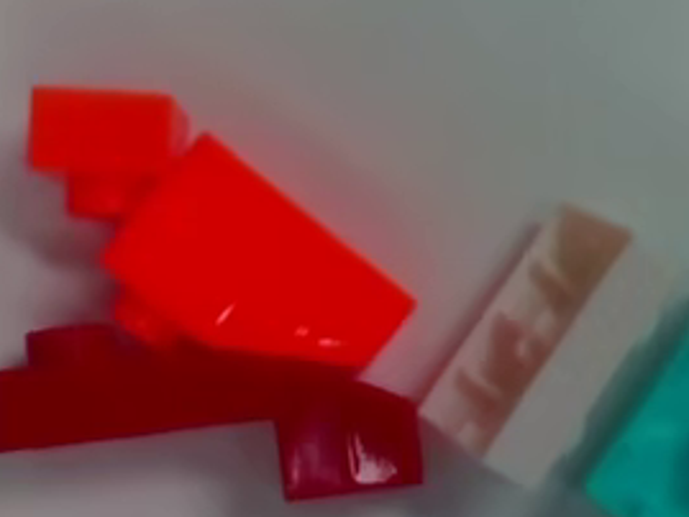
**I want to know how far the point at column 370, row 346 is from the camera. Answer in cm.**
17.9 cm

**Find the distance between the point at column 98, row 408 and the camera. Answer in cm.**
18.0 cm

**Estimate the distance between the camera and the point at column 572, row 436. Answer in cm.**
17.9 cm

